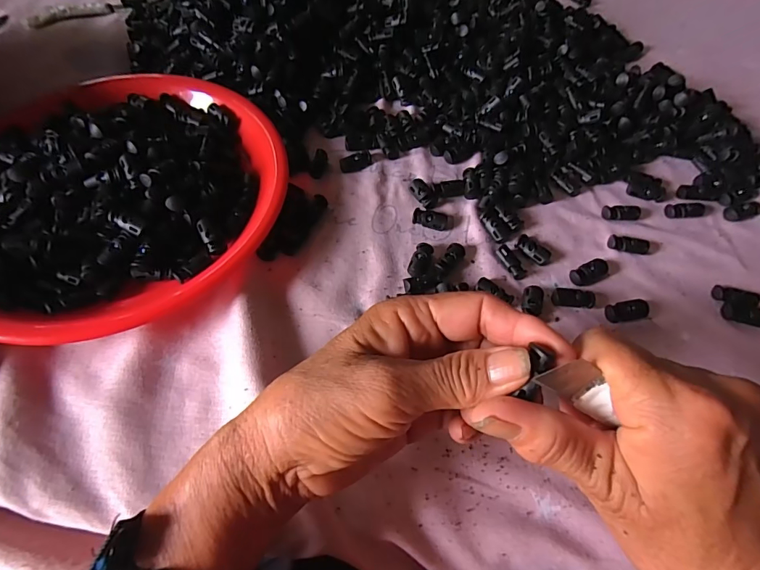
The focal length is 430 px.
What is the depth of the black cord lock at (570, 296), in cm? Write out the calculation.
Edge pixels: (550, 296), (596, 300)
Actual size ≈ 3.3 cm
Size in the image = √((596 − 550)² + (300 − 296)²) = 46 px
Depth = focal length × actual size ÷ size in the image = 430 × 3.3 ÷ 46 = 30.8 cm
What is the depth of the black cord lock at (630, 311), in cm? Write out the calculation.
Edge pixels: (604, 314), (649, 307)
Actual size ≈ 3.2 cm
Size in the image = √((649 − 604)² + (314 − 307)²) = 46 px
Depth = focal length × actual size ÷ size in the image = 430 × 3.2 ÷ 46 = 29.9 cm
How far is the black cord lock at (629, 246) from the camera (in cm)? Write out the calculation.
Edge pixels: (607, 241), (651, 248)
Actual size ≈ 3.4 cm
Size in the image = √((651 − 607)² + (248 − 241)²) = 45 px
Depth = focal length × actual size ÷ size in the image = 430 × 3.4 ÷ 45 = 32.5 cm
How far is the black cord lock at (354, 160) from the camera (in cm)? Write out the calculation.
Edge pixels: (339, 167), (372, 157)
Actual size ≈ 3.0 cm
Size in the image = √((372 − 339)² + (167 − 157)²) = 34 px
Depth = focal length × actual size ÷ size in the image = 430 × 3.0 ÷ 34 = 37.9 cm
